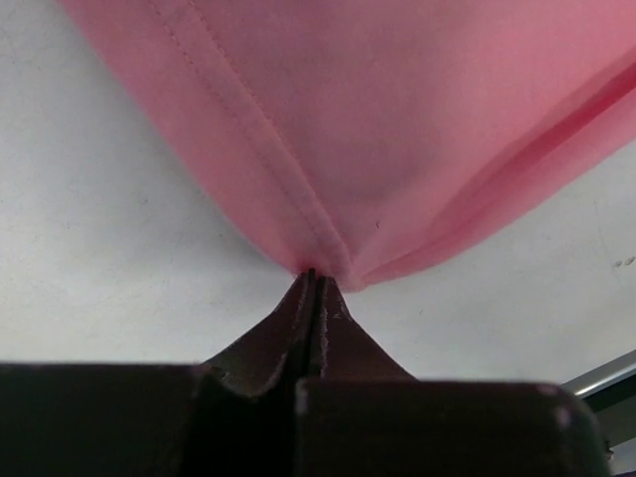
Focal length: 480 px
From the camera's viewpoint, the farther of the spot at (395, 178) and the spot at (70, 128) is the spot at (395, 178).
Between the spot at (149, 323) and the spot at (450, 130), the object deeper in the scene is the spot at (149, 323).
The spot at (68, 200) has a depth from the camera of 12.3 centimeters.
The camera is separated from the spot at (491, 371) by 22.8 centimeters.
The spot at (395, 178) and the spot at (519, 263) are 7.1 centimeters apart.
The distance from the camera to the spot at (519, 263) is 17.3 centimeters.
